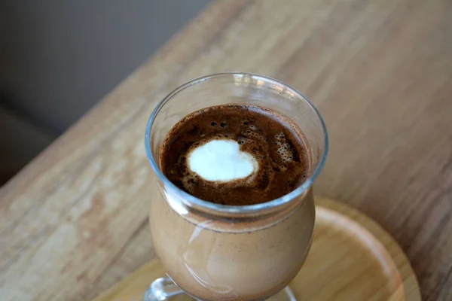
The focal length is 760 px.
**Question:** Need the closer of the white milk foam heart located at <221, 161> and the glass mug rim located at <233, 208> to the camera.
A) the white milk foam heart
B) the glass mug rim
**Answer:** B)

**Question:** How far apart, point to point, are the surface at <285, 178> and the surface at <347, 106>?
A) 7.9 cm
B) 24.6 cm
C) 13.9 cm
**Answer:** C)

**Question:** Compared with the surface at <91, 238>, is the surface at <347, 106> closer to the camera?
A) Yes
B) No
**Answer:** B)

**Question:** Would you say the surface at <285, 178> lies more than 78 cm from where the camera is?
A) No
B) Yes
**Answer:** A)

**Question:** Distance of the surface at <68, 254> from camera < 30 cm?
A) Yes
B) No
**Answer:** B)

